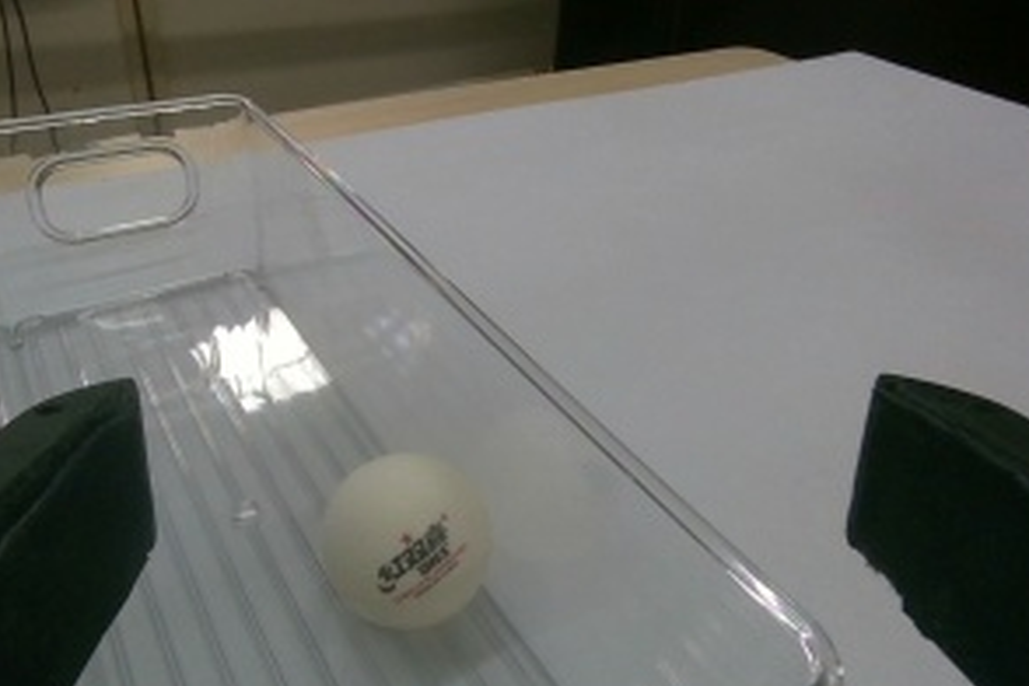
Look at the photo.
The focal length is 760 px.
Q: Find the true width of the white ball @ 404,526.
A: 38 mm
